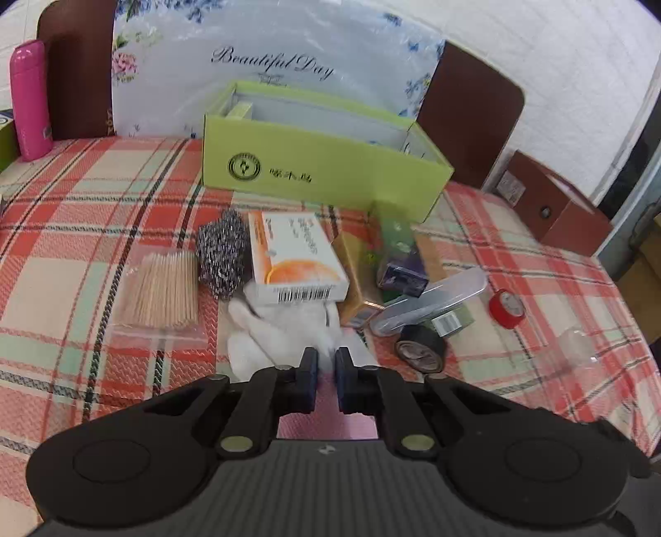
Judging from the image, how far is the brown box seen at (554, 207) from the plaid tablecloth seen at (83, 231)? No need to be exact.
69 centimeters
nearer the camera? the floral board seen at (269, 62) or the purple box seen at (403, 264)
The purple box
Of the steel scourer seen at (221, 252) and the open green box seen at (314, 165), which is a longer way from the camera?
The open green box
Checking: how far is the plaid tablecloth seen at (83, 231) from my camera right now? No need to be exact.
23 centimeters
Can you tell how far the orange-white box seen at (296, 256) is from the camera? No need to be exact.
23 centimeters
